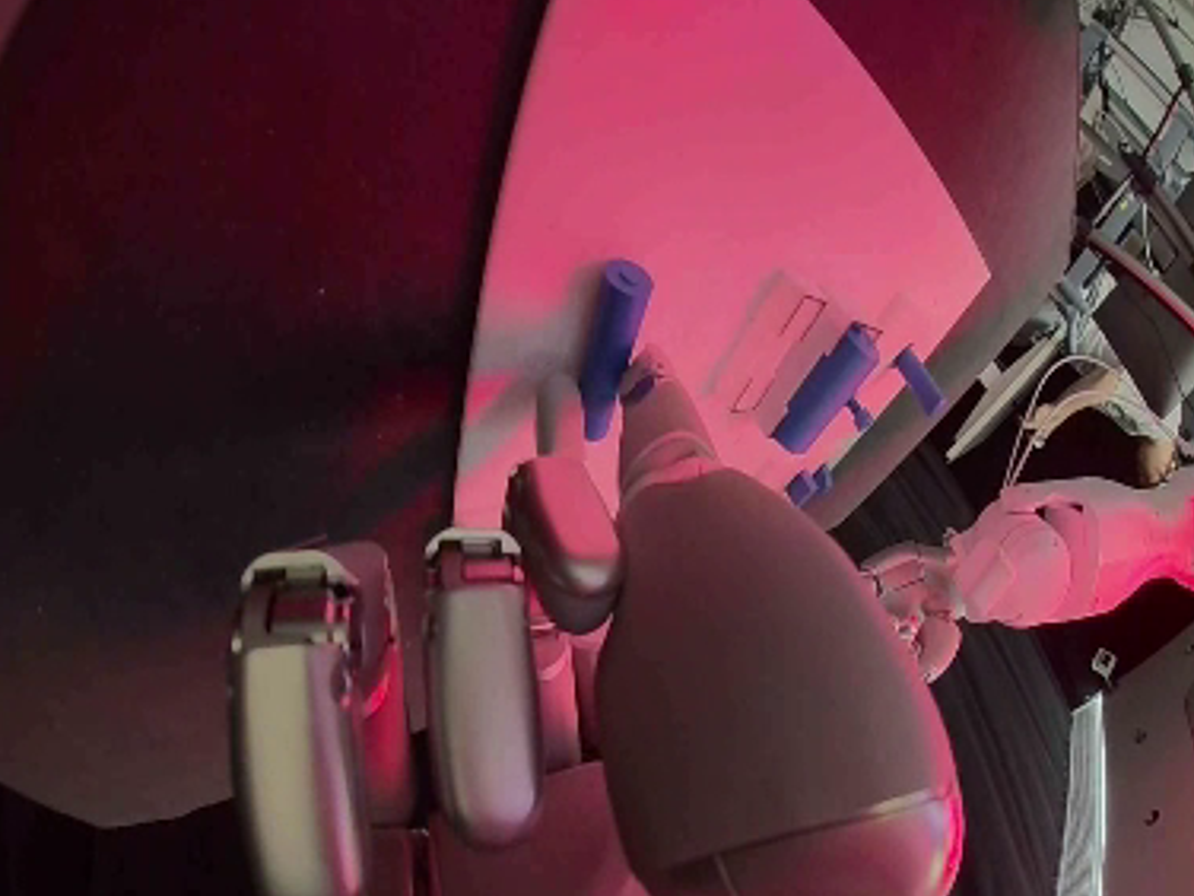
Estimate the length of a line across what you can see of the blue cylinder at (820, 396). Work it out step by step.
Real size ≈ 6.0 cm
Edge pixels: (784, 443), (869, 336)
Size in pixels = √((869 - 784)² + (443 - 336)²) = 137 px
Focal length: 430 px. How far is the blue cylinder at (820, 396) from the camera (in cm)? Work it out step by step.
Distance = focal length × real size / size in pixels = 430 × 6.0 / 137 = 18.8 cm
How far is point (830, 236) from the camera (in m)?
0.151
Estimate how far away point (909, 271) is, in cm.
20.4
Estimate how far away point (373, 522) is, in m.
0.136
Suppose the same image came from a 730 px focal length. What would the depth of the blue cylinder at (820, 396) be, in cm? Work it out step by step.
Distance = focal length × real size / size in pixels = 730 × 6.0 / 137 = 32.0 cm
